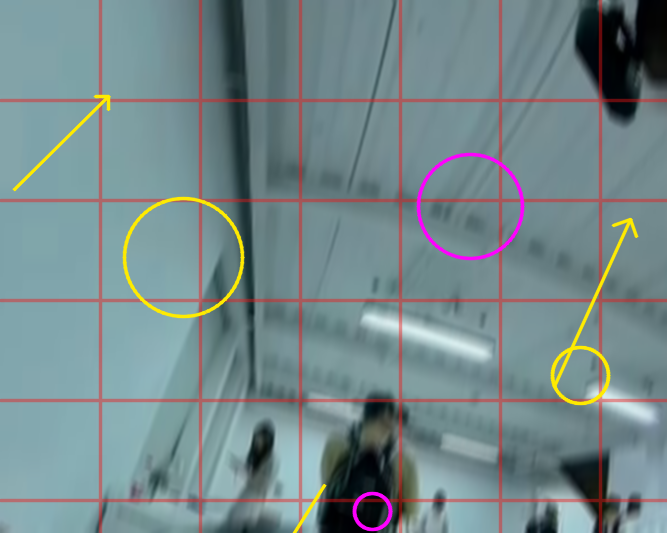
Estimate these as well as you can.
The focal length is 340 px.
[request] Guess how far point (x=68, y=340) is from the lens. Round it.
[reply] 71 centimetres
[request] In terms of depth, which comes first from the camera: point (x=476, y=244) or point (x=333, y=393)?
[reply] point (x=476, y=244)
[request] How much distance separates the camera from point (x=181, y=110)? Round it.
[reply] 118 centimetres
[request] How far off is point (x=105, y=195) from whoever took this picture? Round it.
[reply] 82 centimetres
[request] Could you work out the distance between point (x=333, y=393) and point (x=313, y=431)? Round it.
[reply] 68 centimetres
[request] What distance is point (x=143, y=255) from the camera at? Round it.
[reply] 109 centimetres
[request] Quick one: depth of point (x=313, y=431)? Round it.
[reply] 403 centimetres
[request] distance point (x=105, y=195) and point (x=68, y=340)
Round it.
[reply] 43 centimetres
